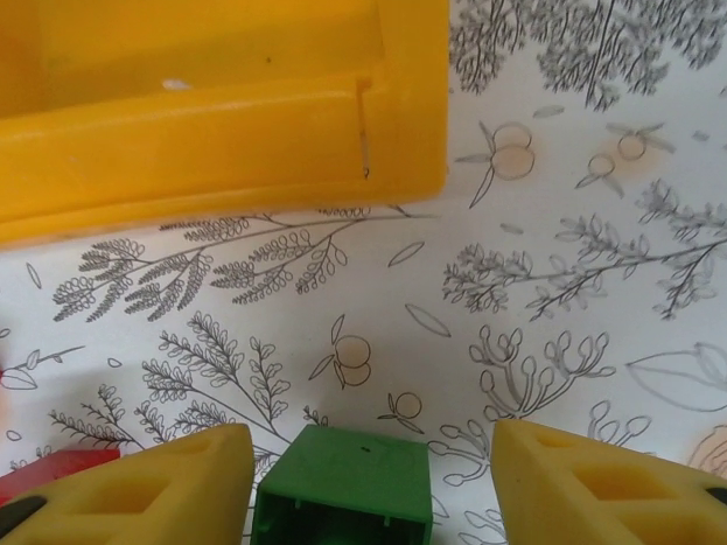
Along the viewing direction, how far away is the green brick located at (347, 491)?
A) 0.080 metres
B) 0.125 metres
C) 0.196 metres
A) 0.080 metres
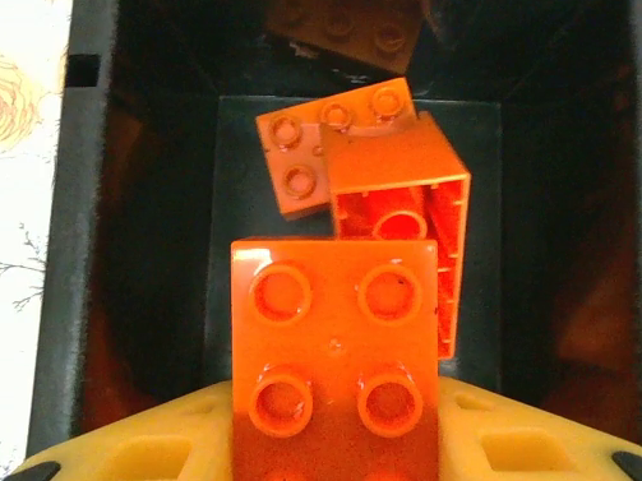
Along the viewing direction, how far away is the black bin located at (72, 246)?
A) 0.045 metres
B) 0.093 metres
B) 0.093 metres
